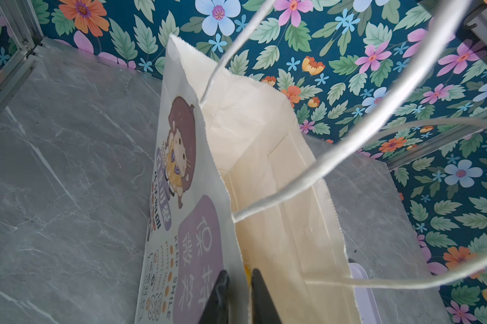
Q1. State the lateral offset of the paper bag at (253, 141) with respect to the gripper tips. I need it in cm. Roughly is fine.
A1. right: 2 centimetres

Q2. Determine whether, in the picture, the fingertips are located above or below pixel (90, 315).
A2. above

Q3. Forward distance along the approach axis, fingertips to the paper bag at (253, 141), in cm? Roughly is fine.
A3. about 17 centimetres

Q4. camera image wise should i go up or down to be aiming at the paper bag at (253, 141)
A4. up

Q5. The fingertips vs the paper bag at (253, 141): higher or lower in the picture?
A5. lower

